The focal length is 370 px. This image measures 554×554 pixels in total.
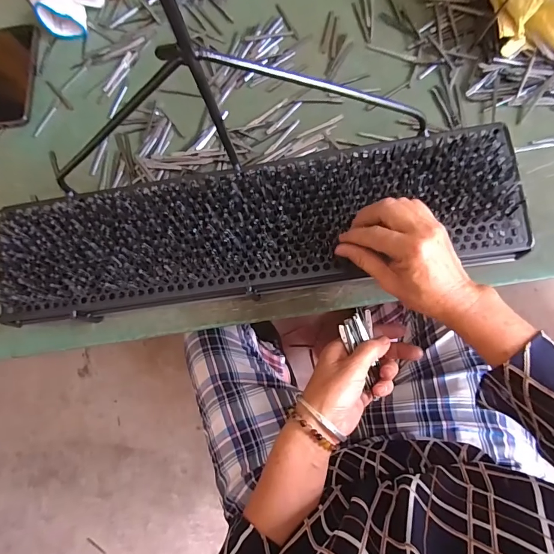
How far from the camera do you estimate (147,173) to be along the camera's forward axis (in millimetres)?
525

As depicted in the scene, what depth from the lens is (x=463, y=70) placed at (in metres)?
0.509

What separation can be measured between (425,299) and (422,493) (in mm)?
162

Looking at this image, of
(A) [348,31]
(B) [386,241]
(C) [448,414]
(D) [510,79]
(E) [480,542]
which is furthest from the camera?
(A) [348,31]

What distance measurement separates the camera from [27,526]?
41.43 inches

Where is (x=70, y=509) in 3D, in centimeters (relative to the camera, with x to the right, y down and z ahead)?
(-62.5, 70.7, 104.9)

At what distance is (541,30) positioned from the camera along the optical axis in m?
0.495

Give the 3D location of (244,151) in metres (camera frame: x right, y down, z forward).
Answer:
(-0.044, -0.167, 0.516)

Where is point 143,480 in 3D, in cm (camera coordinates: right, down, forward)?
(-38.1, 58.5, 100.0)

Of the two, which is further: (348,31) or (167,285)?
(348,31)

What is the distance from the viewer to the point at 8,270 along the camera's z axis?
1.414 ft

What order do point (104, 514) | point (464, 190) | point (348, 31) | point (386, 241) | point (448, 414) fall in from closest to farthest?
point (386, 241) < point (464, 190) < point (448, 414) < point (348, 31) < point (104, 514)

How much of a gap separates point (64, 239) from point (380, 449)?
44.0 cm

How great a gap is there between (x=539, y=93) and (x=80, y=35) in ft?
2.159

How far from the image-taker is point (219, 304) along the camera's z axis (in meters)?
0.470

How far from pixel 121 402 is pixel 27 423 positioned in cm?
31.9

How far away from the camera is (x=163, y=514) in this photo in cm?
101.6

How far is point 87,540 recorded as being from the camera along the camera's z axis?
102.0 centimetres

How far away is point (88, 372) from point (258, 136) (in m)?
0.951

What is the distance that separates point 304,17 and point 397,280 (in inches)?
17.51

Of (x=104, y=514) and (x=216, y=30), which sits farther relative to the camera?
(x=104, y=514)

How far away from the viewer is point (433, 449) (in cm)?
39.0
